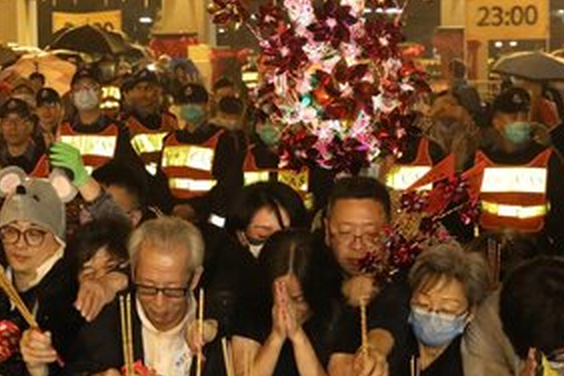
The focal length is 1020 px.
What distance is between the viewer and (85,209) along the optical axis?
4.80m

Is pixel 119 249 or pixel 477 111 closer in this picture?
pixel 119 249

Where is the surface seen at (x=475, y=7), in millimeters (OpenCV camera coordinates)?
(2273, -2154, 12320)

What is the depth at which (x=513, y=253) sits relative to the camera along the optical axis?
5.87 meters

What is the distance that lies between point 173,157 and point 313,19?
3.50 m

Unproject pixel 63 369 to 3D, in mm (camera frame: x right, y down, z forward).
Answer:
(-689, 571, 3193)

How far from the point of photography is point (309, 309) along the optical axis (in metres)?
3.33

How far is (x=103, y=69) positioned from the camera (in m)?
14.9

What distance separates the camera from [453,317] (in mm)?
3266

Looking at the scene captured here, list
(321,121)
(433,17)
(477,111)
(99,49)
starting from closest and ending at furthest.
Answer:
(321,121)
(477,111)
(99,49)
(433,17)

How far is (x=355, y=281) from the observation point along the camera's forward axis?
343 centimetres

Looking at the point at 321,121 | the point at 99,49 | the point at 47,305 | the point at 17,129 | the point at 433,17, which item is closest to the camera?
the point at 47,305

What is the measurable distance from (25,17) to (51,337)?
18233 mm

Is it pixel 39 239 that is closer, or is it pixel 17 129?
pixel 39 239

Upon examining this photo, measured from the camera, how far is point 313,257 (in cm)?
336

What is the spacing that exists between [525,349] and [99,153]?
4.98 meters

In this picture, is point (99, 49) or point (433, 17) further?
point (433, 17)

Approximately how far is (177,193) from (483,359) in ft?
14.4

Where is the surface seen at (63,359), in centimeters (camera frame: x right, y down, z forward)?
(-71, 56, 329)

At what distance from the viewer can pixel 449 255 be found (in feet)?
11.0

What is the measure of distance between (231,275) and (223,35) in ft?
95.3

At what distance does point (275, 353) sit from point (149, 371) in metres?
0.38

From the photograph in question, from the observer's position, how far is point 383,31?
4.05 meters
